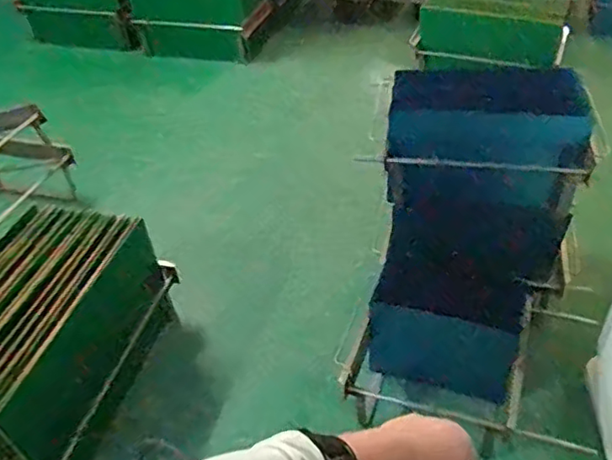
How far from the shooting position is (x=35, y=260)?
1.69 m

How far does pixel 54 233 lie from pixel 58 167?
810mm

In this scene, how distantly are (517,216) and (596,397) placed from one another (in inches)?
22.64

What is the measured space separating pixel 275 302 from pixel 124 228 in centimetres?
54.4

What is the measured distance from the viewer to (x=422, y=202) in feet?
5.86

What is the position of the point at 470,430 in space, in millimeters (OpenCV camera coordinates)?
(451, 548, 1607)

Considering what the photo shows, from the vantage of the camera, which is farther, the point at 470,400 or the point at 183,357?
the point at 183,357

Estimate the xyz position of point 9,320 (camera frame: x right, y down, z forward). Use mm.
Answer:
(-733, 224, 1558)

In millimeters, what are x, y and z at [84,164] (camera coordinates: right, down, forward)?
(-944, -283, 2633)

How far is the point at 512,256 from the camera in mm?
1699

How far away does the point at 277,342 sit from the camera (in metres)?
1.90

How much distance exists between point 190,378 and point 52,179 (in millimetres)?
1096

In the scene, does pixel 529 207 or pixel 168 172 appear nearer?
pixel 529 207

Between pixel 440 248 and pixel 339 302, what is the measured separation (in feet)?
1.29

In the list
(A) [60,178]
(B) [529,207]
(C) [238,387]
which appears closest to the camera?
(B) [529,207]

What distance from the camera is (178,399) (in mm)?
1851

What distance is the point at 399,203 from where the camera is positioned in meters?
1.80

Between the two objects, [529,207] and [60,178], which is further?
[60,178]

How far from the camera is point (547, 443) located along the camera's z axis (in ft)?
4.98

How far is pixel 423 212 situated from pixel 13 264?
1179 mm

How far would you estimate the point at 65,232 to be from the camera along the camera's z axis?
5.811 ft

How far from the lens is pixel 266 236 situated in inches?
83.89

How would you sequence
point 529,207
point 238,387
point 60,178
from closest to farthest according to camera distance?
point 529,207, point 238,387, point 60,178
